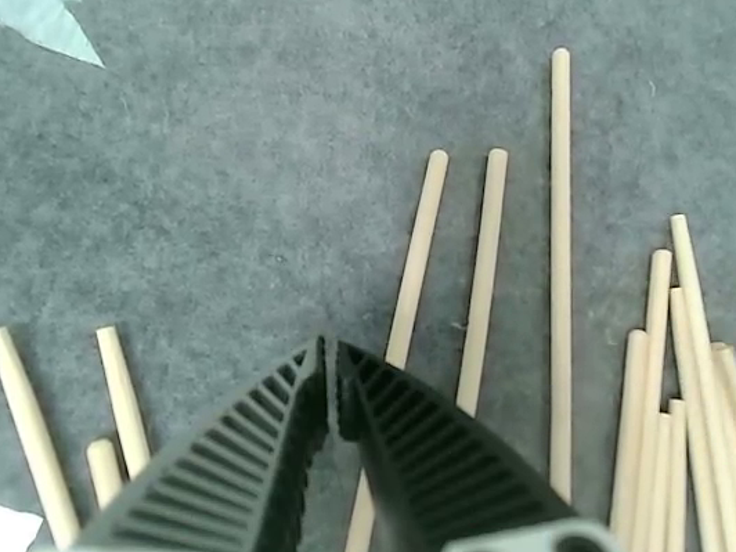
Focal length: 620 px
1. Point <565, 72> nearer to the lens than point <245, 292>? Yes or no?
no
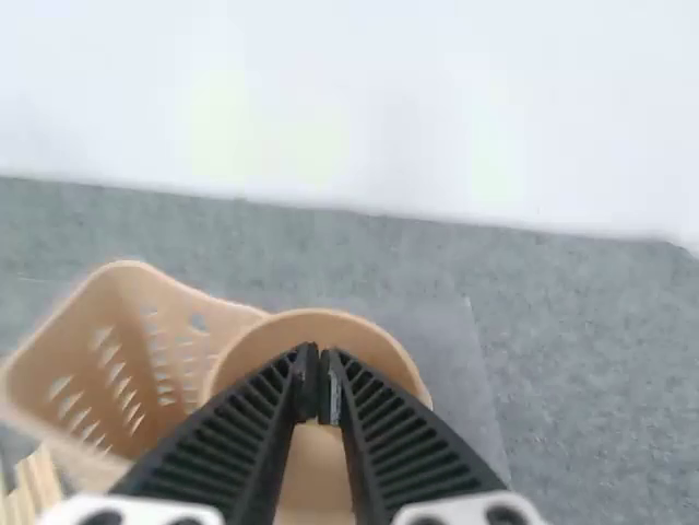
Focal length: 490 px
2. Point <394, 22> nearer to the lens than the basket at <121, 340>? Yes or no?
no
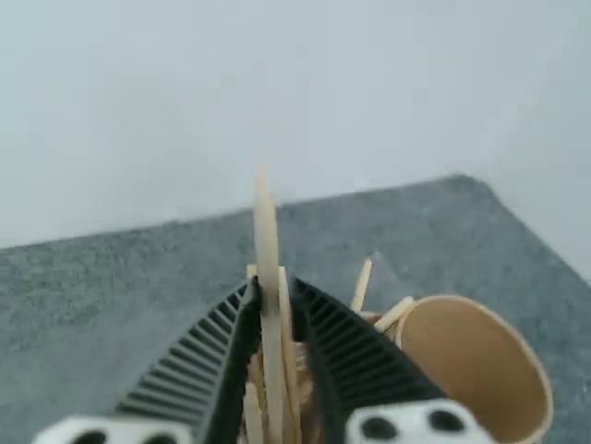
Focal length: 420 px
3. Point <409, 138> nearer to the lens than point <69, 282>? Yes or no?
no
